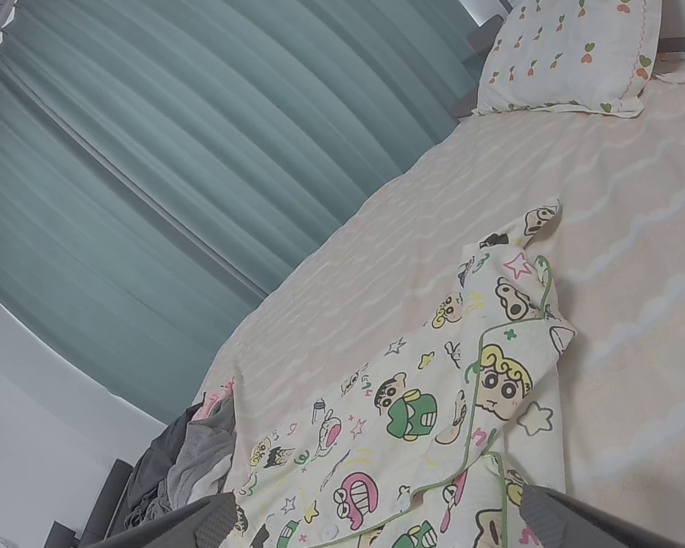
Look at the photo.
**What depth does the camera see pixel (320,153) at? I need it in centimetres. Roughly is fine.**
about 143 centimetres

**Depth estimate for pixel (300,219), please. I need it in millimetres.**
about 1566 millimetres

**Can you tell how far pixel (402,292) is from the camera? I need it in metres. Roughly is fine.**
about 0.46 metres

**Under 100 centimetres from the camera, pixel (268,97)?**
no

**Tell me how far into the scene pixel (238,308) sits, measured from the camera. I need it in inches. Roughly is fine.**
about 71 inches

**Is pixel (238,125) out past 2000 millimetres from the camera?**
no

